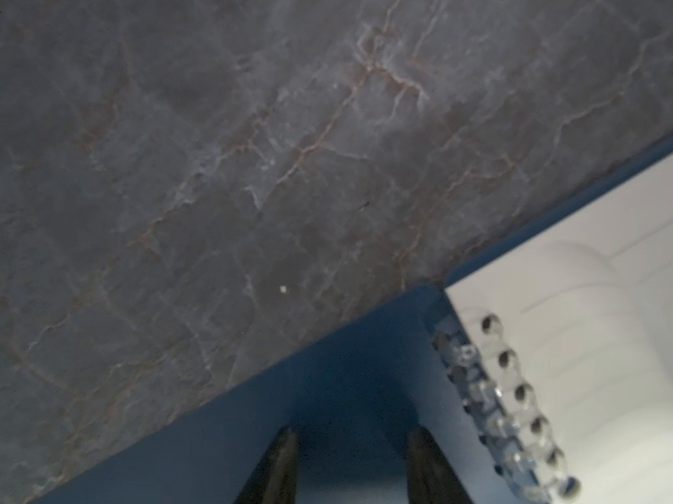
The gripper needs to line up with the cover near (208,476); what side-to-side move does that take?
4.0 cm left, more or less.
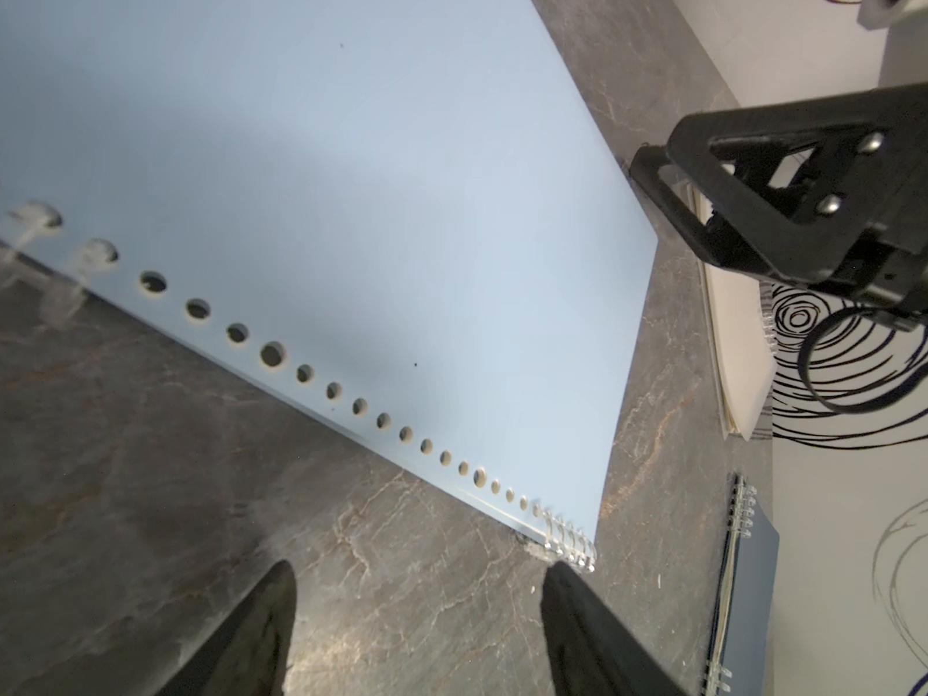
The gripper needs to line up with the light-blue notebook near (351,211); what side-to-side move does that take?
2.1 cm left, more or less.
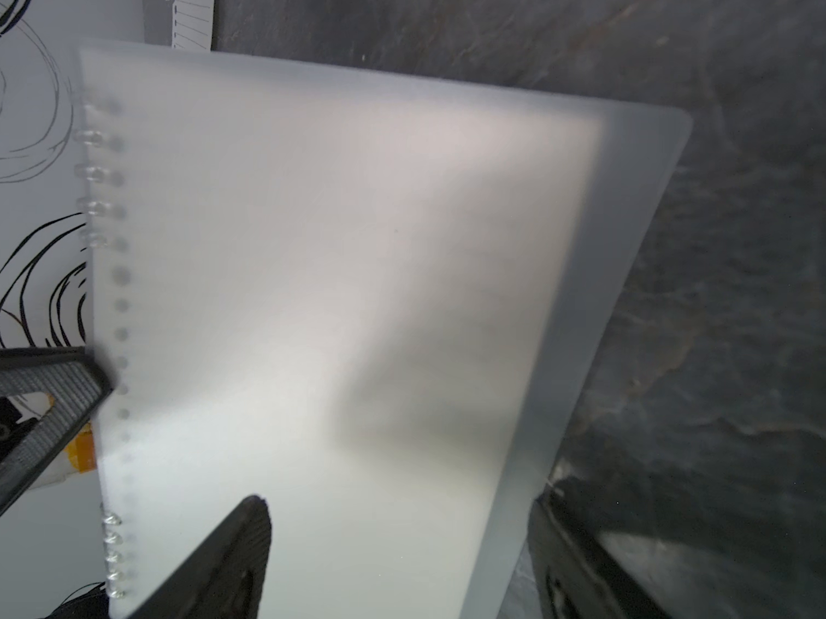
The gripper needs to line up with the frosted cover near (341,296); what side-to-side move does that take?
1.7 cm left, more or less.
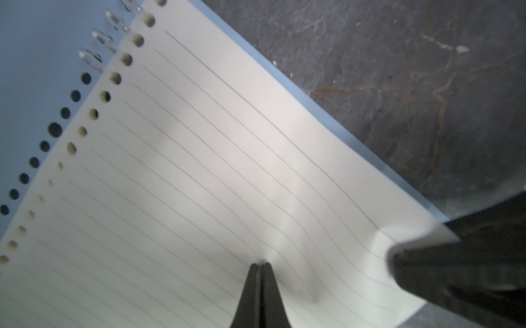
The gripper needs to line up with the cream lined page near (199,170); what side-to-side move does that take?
3.0 cm left, more or less.
